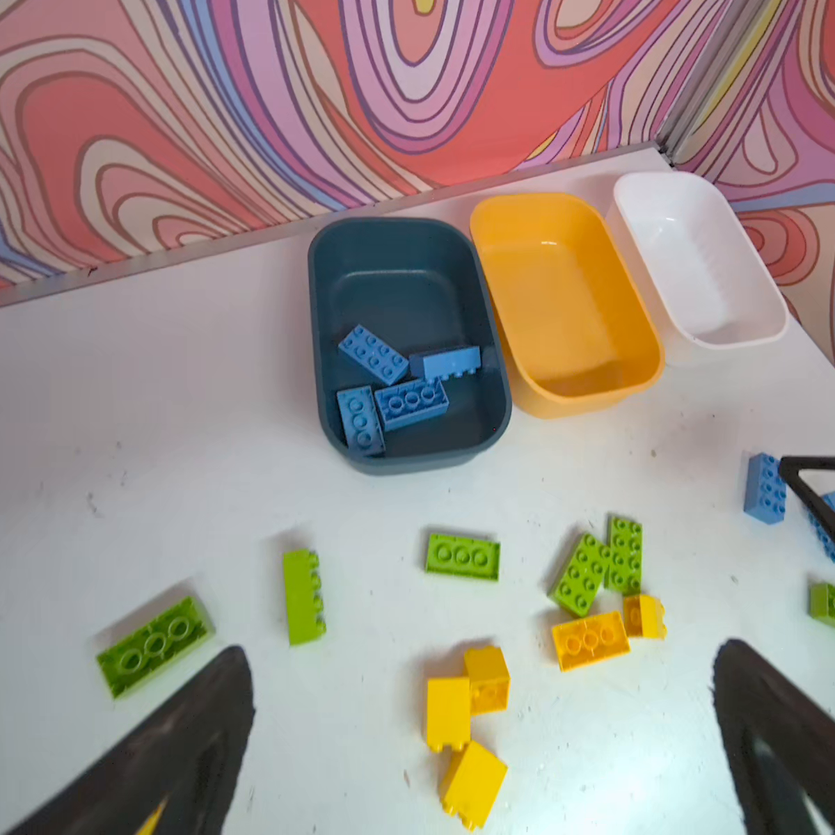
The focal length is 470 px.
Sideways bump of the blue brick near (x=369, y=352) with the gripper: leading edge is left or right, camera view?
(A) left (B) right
A
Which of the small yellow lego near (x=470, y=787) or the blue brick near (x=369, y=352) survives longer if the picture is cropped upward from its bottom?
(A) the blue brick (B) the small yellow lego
A
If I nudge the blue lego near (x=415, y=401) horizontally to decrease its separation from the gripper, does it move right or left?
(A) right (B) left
A
